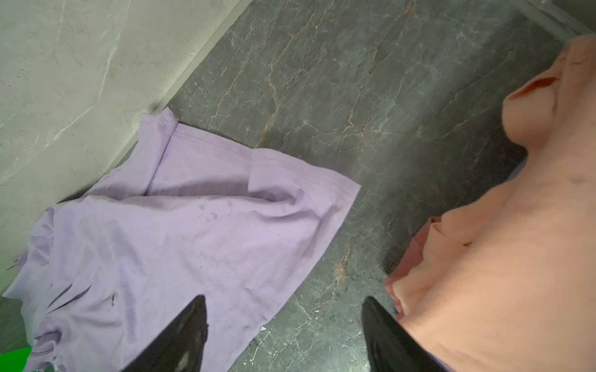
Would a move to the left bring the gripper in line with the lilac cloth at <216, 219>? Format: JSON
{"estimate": true}

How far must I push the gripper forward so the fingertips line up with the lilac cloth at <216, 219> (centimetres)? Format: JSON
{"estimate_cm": 17.8}

